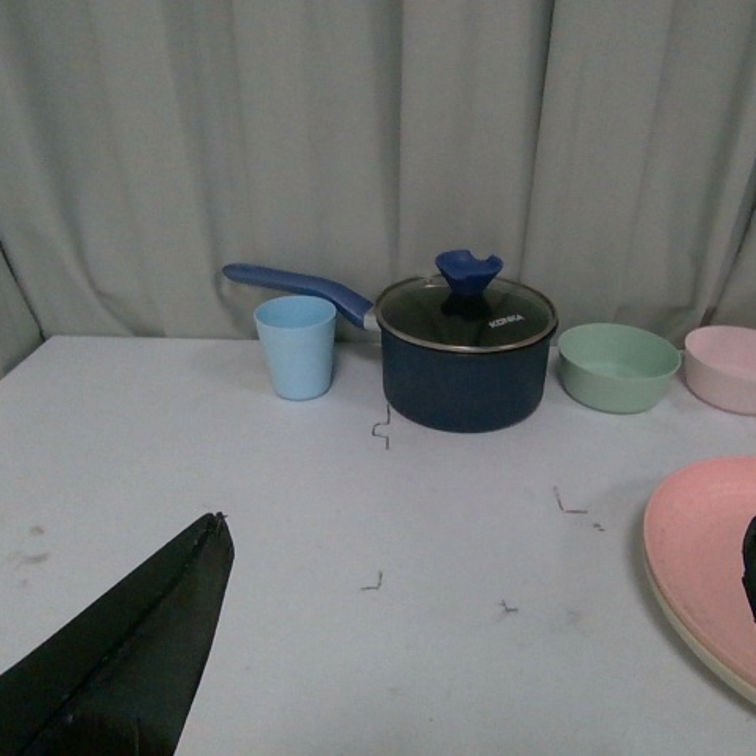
Give the lateral move that would center the gripper on the pink plate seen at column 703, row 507.
That's 206 mm right.
Tell me whether the jaws would still fall short of the pink plate once pushed 600 mm along their axis. (yes/no)
No.
